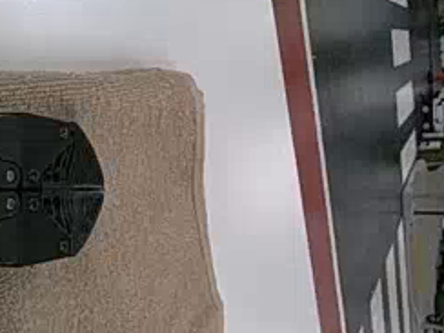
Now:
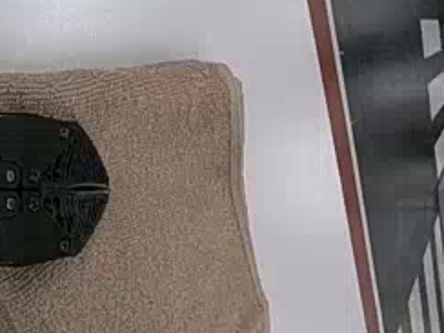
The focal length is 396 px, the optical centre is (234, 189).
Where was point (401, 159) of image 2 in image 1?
[368, 164]
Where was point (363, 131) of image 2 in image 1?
[332, 136]
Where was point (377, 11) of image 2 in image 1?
[350, 19]
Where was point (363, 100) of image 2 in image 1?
[333, 106]
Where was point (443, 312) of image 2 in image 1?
[403, 313]
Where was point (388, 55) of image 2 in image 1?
[359, 62]
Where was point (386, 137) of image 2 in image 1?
[354, 142]
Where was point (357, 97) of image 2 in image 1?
[327, 102]
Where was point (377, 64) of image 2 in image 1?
[348, 71]
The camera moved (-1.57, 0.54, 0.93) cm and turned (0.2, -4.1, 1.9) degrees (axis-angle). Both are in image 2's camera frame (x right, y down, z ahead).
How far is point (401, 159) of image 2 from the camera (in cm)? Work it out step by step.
Match in image 1: (368, 164)
Lens distortion: small
Without the rotation = (368, 164) rotated by (-0.2, 4.1, -1.9) degrees = (399, 160)
Shift in x = 399 - 401 = -2 px, too small to triangulate
Depth by eye ~ 387.5 cm
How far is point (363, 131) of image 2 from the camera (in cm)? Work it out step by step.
Match in image 1: (332, 136)
Lens distortion: small
Without the rotation = (332, 136) rotated by (-0.2, 4.1, -1.9) degrees = (361, 133)
Shift in x = 361 - 363 = -2 px, too small to triangulate
Depth by eye ~ 299.8 cm
